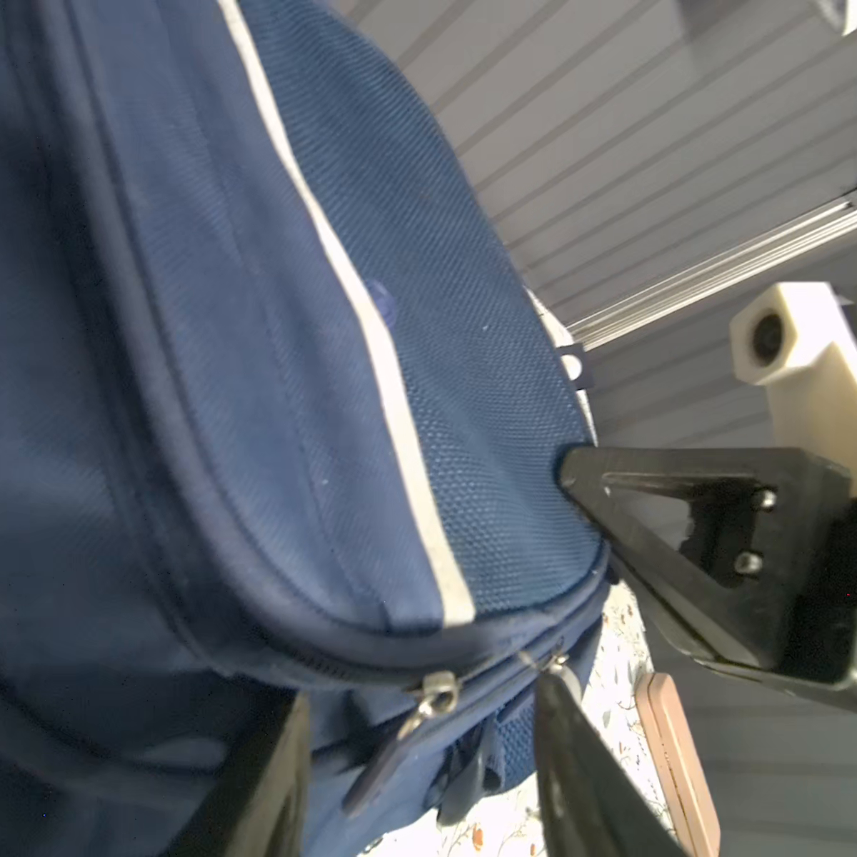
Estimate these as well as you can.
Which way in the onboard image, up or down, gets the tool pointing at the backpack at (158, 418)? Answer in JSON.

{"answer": "up"}

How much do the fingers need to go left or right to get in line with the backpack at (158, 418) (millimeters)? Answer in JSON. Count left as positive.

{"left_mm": 39}

